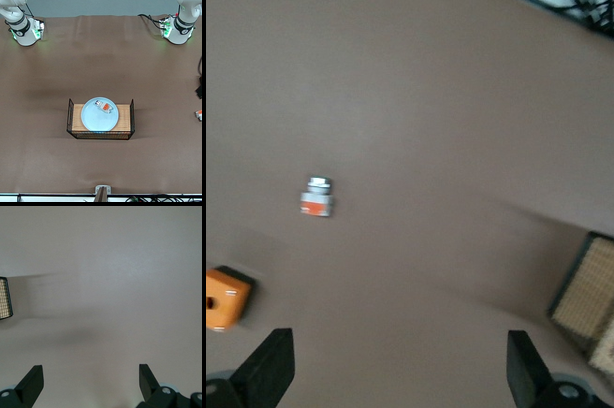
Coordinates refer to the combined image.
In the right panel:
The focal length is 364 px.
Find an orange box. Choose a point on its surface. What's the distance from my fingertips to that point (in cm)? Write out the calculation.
Where the fingertips would meet: at (400, 350), depth ≈ 16.4 cm
Orange box: at (215, 300), depth ≈ 57.3 cm
Forward = object depth - fingertip depth = 57.3 - 16.4 = 40.9 cm
Right of the fingertips ≈ -32.0 cm
Down from the fingertips ≈ 7.7 cm
Total distance = √(forward² + right² + down²) = √(40.9² + (-32.0)² + 7.7²) = 52.5 cm
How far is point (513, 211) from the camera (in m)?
0.59
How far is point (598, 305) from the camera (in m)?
0.48
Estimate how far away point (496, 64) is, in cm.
57.5
